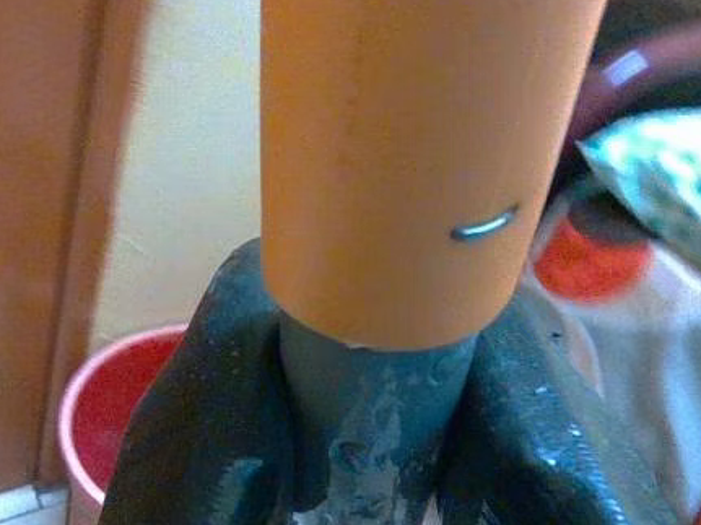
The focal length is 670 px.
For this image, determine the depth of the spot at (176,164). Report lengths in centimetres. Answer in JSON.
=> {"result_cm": 64.8}
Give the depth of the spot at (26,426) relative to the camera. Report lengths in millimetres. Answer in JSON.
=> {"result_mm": 792}
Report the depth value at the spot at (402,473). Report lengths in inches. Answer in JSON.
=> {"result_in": 2.9}
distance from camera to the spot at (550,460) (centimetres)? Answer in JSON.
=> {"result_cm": 6.1}
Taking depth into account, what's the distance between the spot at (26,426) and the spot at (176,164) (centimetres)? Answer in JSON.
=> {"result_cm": 40.3}
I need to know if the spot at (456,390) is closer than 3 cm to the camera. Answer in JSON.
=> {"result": false}
